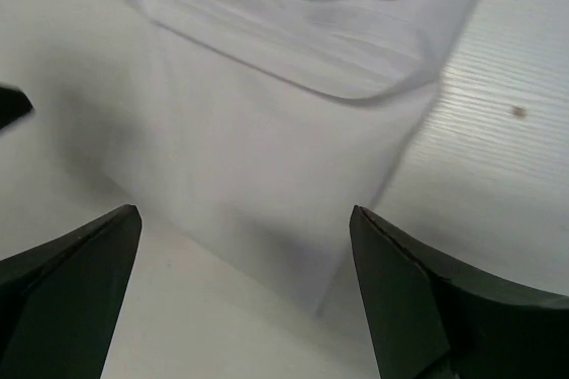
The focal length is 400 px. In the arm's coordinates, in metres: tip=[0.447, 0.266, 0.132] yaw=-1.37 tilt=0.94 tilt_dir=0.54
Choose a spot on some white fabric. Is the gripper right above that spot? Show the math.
White fabric: at (284, 99)
Going straight down, the gripper lands at: (325, 194)
Error right in the picture ≈ -0.028 m
Error up in the picture ≈ 0.062 m
Picture right, in the arm's axes = (cos(yaw), sin(yaw)) = (cos(-1.37), sin(-1.37)) = (0.199, -0.980)
Picture up, in the arm's axes = (-sin(yaw), cos(yaw)) = (0.980, 0.199)
Move = error right × picture right + error up × picture up = -0.028 × (0.199, -0.980) + 0.062 × (0.980, 0.199) = (0.055, 0.040) m
Goal = tip + move = (0.447, 0.266) + (0.055, 0.040) = (0.502, 0.306) m
Distance to move = √(0.055² + 0.040²) = 0.068 m
Lined up (within 0.02 m)? 0.068 ≥ 0.02, so no
